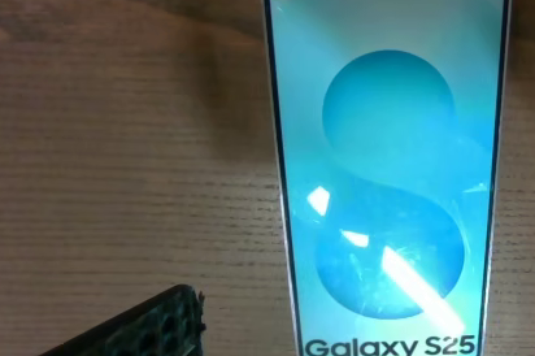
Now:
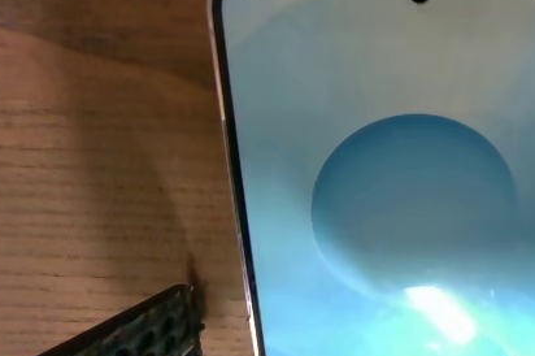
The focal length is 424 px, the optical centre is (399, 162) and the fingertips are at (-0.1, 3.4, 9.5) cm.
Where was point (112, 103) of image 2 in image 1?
[195, 48]
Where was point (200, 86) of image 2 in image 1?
[251, 36]
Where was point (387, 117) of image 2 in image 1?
[371, 52]
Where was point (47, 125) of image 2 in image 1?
[154, 64]
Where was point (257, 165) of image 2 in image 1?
[288, 89]
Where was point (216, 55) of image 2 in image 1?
[264, 17]
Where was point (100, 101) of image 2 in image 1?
[187, 47]
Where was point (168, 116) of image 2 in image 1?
[230, 57]
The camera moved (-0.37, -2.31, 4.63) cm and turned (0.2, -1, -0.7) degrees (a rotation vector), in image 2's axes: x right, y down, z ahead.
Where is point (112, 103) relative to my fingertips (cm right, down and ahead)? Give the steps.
Match in image 1: (195, 48)
Lens distortion: small
Corrected for the turn = (195, 48) rotated by (-0.2, 1, 0.7) degrees = (206, 48)
Shift in x = 206 − 112 = 94 px
Pixels from centre = 206 − 399 = -193 px
Depth = (focal length × move right − pixels from centre × move ahead) ÷ shift = (424 × (-0.37) − (-193) × 4.63) ÷ 94 = (-156.88 − (-893.59)) ÷ 94 = 736.71 ÷ 94 = 7.8 cm
Right of the camera = (x − centre x) × depth ÷ focal length = (112 − 399) × 7.8 ÷ 424 = -5.3 cm
Down from the camera = (y − centre y) × depth ÷ focal length = (103 − 162) × 7.8 ÷ 424 = -1.1 cm
Offset = (right, down, depth) − fingertips = (-5.3, -1.1, 7.8) − (-0.1, 3.4, 9.5) = (-5.2, -4.5, -1.7) cm
Is that point where the fingertips would close? no
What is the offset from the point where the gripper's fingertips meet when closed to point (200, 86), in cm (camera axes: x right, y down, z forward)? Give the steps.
Match in image 1: (251, 36)
Lens distortion: small
Corrected for the turn = (251, 36) rotated by (-0.2, 1, 0.7) degrees = (261, 37)
Shift in x = 261 − 200 = 61 px
Pixels from centre = 261 − 399 = -138 px
Depth = (focal length × move right − pixels from centre × move ahead) ÷ shift = (424 × (-0.37) − (-138) × 4.63) ÷ 61 = (-156.88 − (-638.94)) ÷ 61 = 482.06 ÷ 61 = 7.9 cm
Right of the camera = (x − centre x) × depth ÷ focal length = (200 − 399) × 7.9 ÷ 424 = -3.7 cm
Down from the camera = (y − centre y) × depth ÷ focal length = (86 − 162) × 7.9 ÷ 424 = -1.4 cm
Offset = (right, down, depth) − fingertips = (-3.7, -1.4, 7.9) − (-0.1, 3.4, 9.5) = (-3.6, -4.8, -1.6) cm
Is that point where the fingertips would close? no
